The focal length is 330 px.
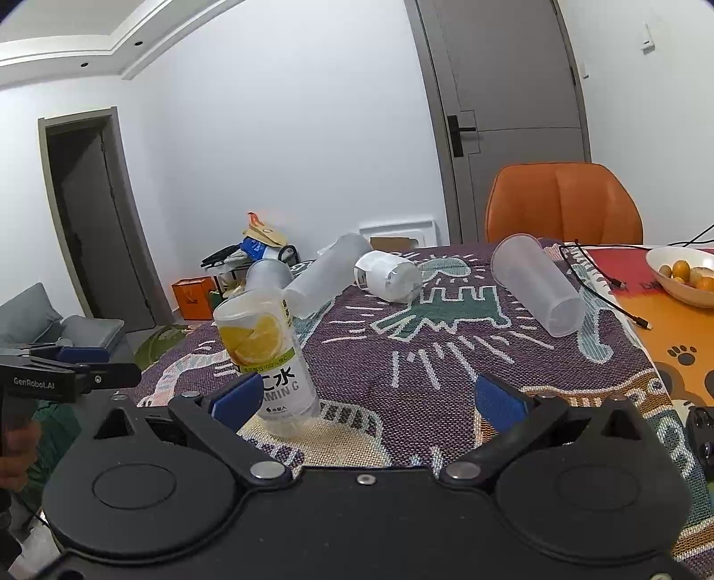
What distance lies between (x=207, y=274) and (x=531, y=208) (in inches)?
93.35

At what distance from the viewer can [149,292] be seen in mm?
2516

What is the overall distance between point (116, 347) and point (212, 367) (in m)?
1.39

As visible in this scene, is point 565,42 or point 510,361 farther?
point 565,42

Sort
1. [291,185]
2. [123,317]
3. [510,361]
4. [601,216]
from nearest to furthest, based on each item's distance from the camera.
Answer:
[510,361], [601,216], [291,185], [123,317]

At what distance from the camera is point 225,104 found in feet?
6.12

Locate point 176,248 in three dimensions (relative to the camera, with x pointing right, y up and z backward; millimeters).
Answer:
(-1619, 399, -2500)

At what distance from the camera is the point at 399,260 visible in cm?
48.7

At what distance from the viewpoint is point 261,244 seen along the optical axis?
2037 millimetres

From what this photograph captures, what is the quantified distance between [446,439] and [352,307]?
29.8 cm

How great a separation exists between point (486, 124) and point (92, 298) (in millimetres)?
3680

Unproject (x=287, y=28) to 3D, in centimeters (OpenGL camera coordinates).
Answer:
(-49.5, 167.7, -154.7)

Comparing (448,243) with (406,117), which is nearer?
(406,117)

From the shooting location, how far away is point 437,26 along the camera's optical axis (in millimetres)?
1347

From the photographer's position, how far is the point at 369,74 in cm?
159.0

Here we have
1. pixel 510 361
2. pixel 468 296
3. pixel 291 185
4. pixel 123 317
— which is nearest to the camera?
pixel 510 361

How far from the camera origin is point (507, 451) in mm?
61

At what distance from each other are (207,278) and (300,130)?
4.252 feet

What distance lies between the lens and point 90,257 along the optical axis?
7.761 ft

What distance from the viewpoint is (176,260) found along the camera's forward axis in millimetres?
2548

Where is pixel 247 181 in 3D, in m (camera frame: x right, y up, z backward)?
(-0.801, 0.774, -2.070)

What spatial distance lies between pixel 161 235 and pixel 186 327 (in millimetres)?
850

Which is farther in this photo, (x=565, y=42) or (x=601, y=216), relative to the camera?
(x=565, y=42)
